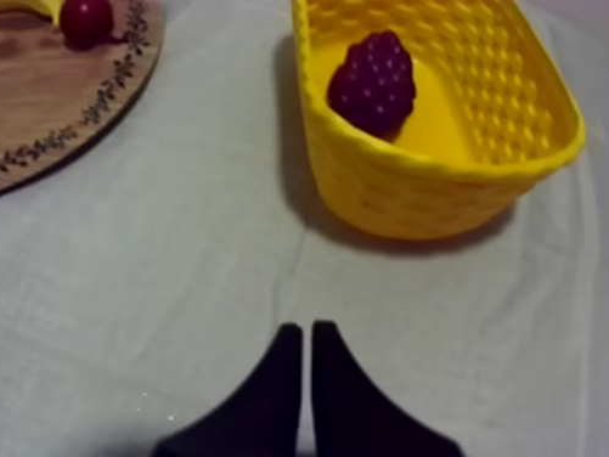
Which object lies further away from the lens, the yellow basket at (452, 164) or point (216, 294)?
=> point (216, 294)
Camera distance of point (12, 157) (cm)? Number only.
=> 28.4
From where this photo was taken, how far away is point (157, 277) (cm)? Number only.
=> 27.4
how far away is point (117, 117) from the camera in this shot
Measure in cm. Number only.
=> 32.5
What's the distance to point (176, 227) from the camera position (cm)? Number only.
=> 29.2
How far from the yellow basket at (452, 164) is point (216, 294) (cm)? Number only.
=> 15.2
